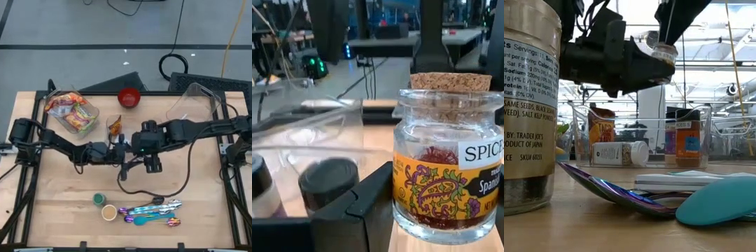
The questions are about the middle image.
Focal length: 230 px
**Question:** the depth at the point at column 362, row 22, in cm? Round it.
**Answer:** 92

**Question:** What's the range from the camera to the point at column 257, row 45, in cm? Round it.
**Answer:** 404

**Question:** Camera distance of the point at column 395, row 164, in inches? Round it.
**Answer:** 3

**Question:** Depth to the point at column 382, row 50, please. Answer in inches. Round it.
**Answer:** 34

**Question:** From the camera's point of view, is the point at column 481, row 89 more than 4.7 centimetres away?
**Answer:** Yes

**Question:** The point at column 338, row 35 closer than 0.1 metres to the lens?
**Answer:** Yes

